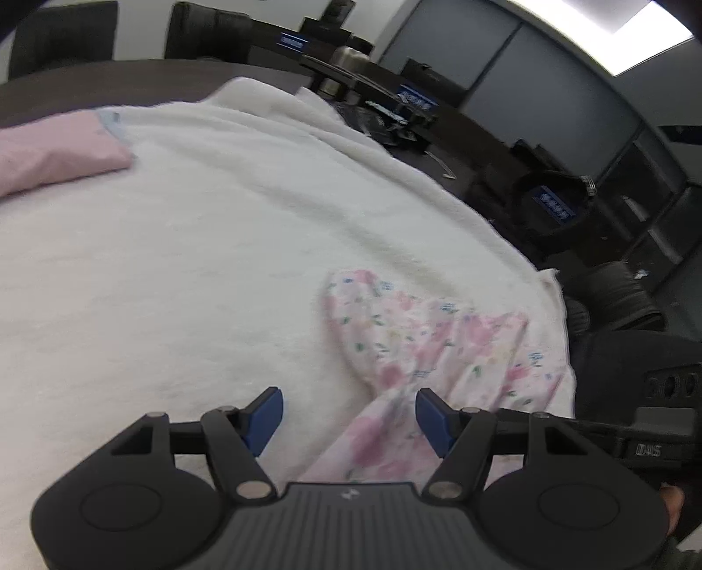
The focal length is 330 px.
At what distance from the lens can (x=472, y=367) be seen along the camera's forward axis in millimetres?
201

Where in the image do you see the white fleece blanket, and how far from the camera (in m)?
(175, 262), 0.188 m

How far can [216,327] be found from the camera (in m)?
0.175

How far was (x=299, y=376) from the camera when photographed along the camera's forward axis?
18.2 centimetres

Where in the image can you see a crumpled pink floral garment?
[417, 343]

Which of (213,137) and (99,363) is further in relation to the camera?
(213,137)

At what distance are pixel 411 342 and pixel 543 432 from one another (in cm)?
13.3

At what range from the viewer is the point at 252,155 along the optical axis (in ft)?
1.065

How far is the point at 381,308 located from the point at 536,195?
788 mm

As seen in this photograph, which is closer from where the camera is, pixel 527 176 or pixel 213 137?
pixel 213 137

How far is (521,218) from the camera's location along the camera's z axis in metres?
0.708

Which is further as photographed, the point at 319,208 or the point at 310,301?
the point at 319,208

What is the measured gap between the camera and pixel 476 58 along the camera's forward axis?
2.787m

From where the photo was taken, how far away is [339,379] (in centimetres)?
19.4

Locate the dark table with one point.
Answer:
(88, 83)

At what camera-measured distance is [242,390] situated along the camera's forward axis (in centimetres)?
15.9

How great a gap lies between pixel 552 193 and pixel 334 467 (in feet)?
2.840

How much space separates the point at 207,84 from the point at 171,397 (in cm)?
64.6

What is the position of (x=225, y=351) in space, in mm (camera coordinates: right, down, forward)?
(-68, 18, 169)

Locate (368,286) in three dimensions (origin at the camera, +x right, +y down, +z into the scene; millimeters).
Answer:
(13, -23, 239)
